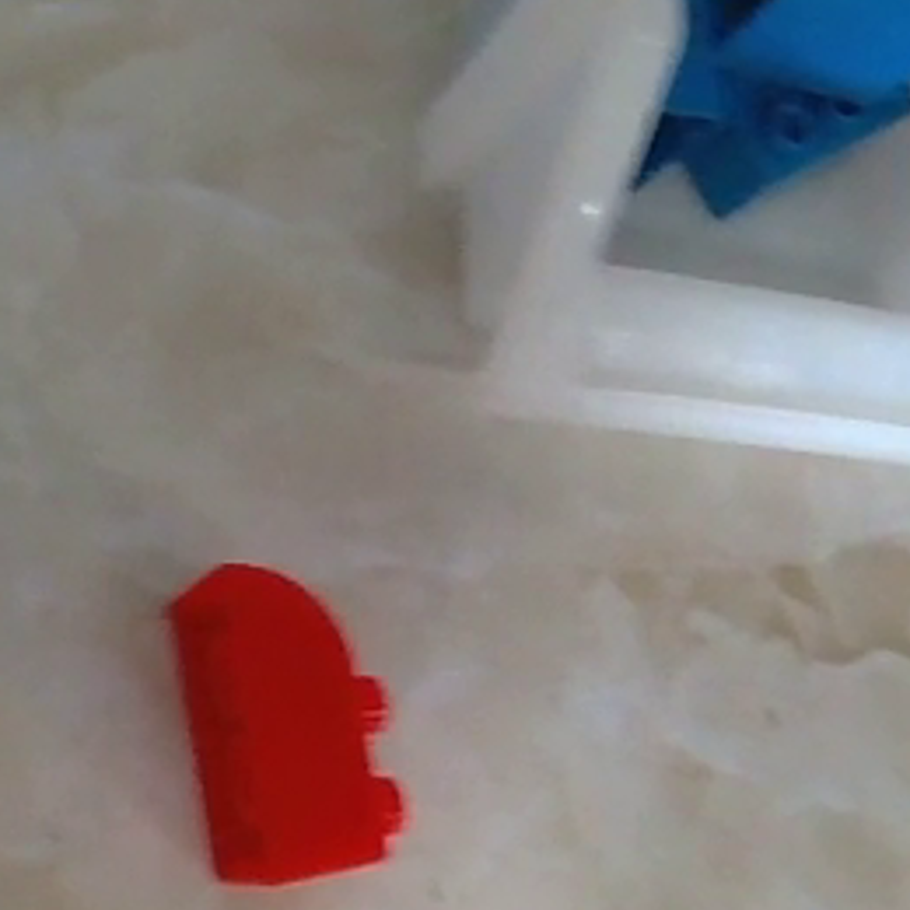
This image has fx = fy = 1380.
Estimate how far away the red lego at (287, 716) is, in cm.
20.4
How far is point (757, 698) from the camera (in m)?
0.272
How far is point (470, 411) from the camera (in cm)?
26.0
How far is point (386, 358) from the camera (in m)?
0.256
